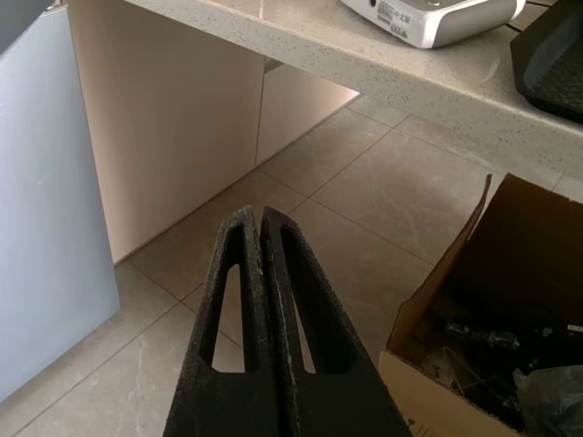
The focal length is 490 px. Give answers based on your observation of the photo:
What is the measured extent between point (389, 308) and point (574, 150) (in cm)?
92.3

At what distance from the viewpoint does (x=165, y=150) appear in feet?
3.826

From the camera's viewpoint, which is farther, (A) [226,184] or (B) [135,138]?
(A) [226,184]

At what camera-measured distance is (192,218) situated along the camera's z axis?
57.54 inches

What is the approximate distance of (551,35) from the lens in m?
0.552

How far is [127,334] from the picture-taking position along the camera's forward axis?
3.806 feet

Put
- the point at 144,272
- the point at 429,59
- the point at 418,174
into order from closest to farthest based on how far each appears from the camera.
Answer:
the point at 429,59 < the point at 144,272 < the point at 418,174

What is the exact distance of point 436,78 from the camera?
524mm

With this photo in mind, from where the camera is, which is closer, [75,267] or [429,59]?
[429,59]

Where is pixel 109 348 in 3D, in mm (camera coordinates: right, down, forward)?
(-437, 314, 1126)

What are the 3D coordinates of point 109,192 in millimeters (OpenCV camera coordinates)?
(-412, -60, 1074)

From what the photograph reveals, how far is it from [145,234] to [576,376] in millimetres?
956

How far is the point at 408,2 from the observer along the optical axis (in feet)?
1.797

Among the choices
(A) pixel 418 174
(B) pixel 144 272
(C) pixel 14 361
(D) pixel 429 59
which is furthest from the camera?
(A) pixel 418 174

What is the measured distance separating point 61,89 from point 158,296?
642mm

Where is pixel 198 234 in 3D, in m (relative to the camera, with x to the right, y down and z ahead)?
(-0.274, 0.047, 1.421)

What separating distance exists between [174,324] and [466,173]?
117.0 centimetres

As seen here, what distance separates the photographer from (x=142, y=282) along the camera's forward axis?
127.2 cm

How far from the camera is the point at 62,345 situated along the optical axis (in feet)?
3.433

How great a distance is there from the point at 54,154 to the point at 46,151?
0.020m

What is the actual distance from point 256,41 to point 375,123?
1.448 metres

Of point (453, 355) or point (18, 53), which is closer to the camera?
point (18, 53)

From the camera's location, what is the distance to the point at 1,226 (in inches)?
30.54
